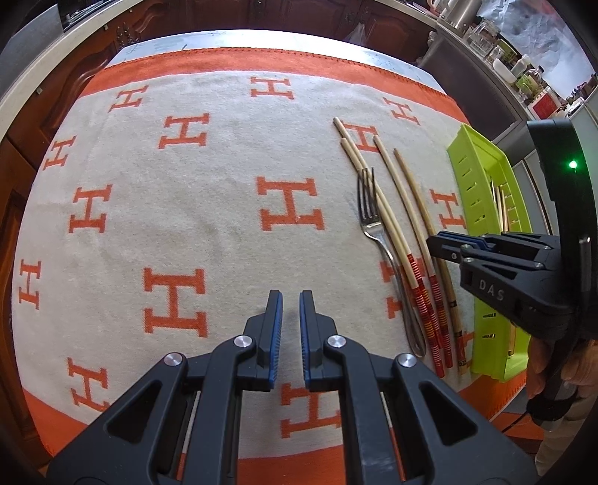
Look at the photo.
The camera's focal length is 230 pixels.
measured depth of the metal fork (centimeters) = 17.7
